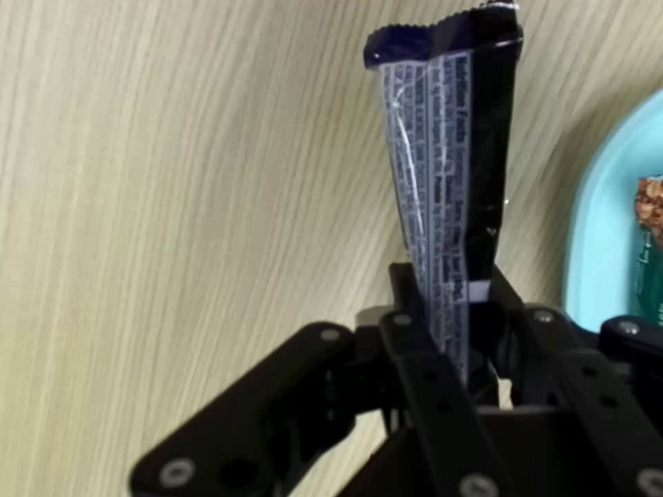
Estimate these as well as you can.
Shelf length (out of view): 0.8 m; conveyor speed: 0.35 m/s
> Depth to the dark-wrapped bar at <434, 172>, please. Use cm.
13.3 centimetres
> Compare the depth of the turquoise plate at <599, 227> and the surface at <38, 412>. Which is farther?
the surface at <38, 412>
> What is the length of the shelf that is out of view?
The shelf is 0.8 m long.
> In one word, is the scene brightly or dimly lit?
Brightly
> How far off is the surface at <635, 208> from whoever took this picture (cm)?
19.6 centimetres
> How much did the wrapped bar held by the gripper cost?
The photo doesn't show what the bar cost, so I can't tell.
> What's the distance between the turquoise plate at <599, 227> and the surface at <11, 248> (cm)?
27.4 centimetres
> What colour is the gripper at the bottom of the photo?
The gripper is black.
